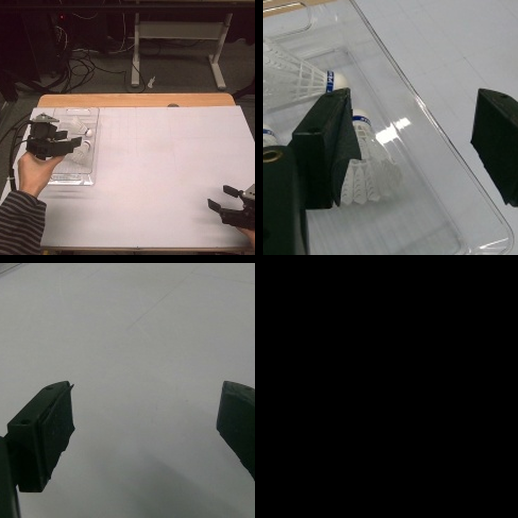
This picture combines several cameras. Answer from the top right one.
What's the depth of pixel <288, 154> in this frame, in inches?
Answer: 3
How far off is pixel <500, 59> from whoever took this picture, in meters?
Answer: 0.33
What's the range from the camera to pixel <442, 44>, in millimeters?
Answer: 331
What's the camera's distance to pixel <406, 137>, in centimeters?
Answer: 26
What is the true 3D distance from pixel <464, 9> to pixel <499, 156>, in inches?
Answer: 13
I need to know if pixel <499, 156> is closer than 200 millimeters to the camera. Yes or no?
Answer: Yes
